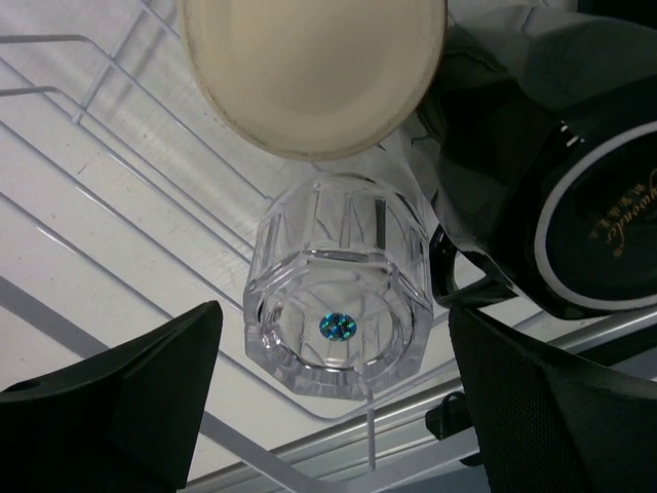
Relative to the dish rack at (133, 139), the black mug at (539, 105) in camera depth is closer.
The sideways direction that takes the gripper away from the dish rack at (133, 139) is right.
Side of the black mug at (539, 105) the gripper is on (as seen in the image): left
